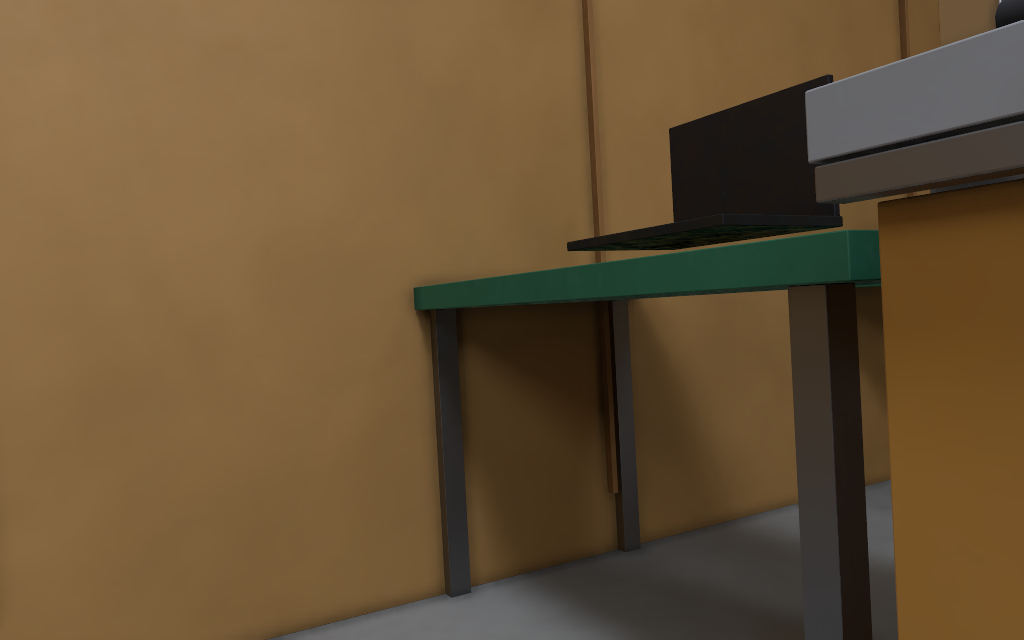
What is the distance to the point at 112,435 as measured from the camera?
1.37 m

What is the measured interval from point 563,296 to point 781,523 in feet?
4.17

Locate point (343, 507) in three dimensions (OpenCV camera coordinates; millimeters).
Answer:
(-348, 387, 1581)

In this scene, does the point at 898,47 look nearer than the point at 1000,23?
No

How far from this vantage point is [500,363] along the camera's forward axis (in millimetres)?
1772

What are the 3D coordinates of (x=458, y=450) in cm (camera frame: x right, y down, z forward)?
(-11.7, 28.7, 168.1)

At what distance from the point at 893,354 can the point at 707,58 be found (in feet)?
5.87

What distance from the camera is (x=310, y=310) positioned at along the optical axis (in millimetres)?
1553

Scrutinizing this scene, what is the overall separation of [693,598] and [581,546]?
353 millimetres

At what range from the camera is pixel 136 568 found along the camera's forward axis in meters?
1.39

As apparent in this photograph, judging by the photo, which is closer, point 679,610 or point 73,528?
point 73,528

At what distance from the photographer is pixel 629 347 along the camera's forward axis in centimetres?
192.3

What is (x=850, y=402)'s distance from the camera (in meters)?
0.82

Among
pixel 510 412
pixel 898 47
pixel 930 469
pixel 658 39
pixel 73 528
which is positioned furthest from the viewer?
pixel 898 47

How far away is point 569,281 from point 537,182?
0.73 metres

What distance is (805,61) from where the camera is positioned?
231.4cm

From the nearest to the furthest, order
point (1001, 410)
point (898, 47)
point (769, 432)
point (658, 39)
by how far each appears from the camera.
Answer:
point (1001, 410)
point (658, 39)
point (769, 432)
point (898, 47)

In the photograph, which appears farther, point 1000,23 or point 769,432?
point 769,432

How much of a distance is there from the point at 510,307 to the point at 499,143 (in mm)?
382

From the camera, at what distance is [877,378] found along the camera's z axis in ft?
8.08

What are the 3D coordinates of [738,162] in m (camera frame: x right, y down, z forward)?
(0.438, -0.304, 1.479)

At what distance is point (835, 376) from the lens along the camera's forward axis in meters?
0.81

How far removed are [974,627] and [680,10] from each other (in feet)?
6.23
